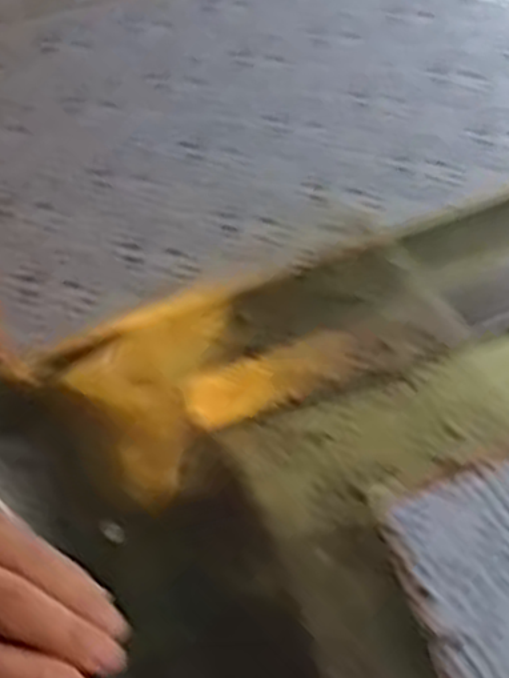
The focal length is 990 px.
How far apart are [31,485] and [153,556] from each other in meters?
0.06

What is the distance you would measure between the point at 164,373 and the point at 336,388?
0.266 feet

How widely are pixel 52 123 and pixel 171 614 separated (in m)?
0.29

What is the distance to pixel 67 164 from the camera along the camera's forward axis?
558mm

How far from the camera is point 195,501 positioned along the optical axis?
1.474 feet

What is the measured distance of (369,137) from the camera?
564 mm

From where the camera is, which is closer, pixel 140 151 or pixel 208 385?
pixel 208 385

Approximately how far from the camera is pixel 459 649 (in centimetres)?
41.9

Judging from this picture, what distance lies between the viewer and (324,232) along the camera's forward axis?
0.53 meters

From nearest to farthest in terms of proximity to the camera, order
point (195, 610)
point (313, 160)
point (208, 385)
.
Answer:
point (195, 610) → point (208, 385) → point (313, 160)

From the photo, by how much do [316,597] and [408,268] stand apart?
17.2 cm

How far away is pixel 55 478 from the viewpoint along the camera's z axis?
44.9cm

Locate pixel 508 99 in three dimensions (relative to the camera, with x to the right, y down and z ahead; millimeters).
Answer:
(152, -143, 576)

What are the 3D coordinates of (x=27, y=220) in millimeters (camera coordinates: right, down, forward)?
(-119, -63, 533)

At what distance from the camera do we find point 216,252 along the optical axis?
0.52m

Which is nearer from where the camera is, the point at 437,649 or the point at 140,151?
the point at 437,649

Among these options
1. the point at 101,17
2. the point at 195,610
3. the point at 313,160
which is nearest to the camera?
the point at 195,610

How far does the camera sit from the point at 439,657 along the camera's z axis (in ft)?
1.37

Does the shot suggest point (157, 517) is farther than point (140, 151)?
No

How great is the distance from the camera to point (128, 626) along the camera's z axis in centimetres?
41.0

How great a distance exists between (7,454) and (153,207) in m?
0.16

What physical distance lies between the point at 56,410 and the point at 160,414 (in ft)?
0.15

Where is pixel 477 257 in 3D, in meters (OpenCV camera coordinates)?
(0.117, -0.042, 0.515)
